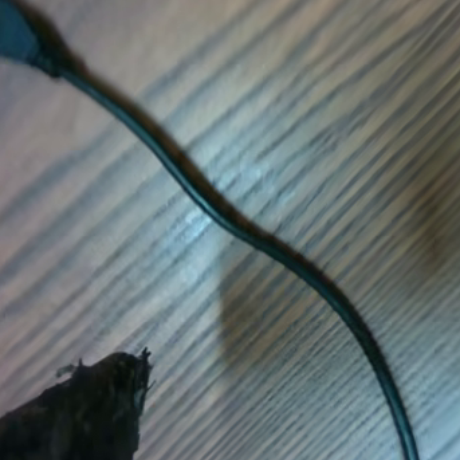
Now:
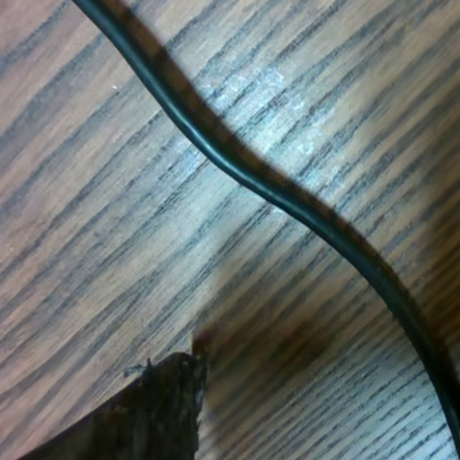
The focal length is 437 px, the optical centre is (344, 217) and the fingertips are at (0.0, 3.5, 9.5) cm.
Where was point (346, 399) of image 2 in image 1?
[309, 393]
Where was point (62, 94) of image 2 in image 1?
[107, 185]
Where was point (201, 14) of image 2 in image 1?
[206, 131]
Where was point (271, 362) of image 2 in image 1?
[254, 368]
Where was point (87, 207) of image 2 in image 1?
[121, 261]
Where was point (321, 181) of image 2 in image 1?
[288, 238]
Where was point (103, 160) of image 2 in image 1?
[134, 228]
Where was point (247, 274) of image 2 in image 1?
[238, 305]
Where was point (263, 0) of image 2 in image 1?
[246, 123]
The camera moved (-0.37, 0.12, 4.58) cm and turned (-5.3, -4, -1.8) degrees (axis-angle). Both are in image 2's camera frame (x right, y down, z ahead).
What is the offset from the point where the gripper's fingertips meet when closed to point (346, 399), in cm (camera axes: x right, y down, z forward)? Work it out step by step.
In image 1: (309, 393)
Lens distortion: small
Without the rotation = (309, 393) rotated by (5.3, 4, 1.8) degrees = (336, 346)
Parallax in y = 346 - 399 = -53 px
Pixels from centre = 346 - 217 = 129 px
Depth = (focal length × move down - pixels from centre × move ahead) / parallax = (437 × 0.12 - 129 × 4.58) / (-53) = (52.44 - 590.82) / (-53) = -538.38 / (-53) = 10.2 cm
Right of the camera = (x - centre x) × depth / focal length = (346 - 344) × 10.2 / 437 = 0.0 cm
Down from the camera = (y - centre y) × depth / focal length = (399 - 217) × 10.2 / 437 = 4.2 cm
Offset = (right, down, depth) - fingertips = (0.0, 4.2, 10.2) - (0.0, 3.5, 9.5) = (0.0, 0.7, 0.7) cm
Is that point where the fingertips would close? maybe
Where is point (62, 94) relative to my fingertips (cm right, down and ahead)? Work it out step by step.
In image 1: (107, 185)
Lens distortion: small
Without the rotation = (107, 185) rotated by (5.3, 4, 1.8) degrees = (144, 139)
Parallax in x = 144 - 62 = 82 px
Pixels from centre = 144 - 344 = -200 px
Depth = (focal length × move right - pixels from centre × move ahead) / parallax = (437 × (-0.37) - (-200) × 4.58) / 82 = (-161.69 - (-916)) / 82 = 754.31 / 82 = 9.2 cm
Right of the camera = (x - centre x) × depth / focal length = (62 - 344) × 9.2 / 437 = -5.9 cm
Down from the camera = (y - centre y) × depth / focal length = (94 - 217) × 9.2 / 437 = -2.6 cm
Offset = (right, down, depth) - fingertips = (-5.9, -2.6, 9.2) - (0.0, 3.5, 9.5) = (-5.9, -6.1, -0.3) cm
Is that point where the fingertips would close? no
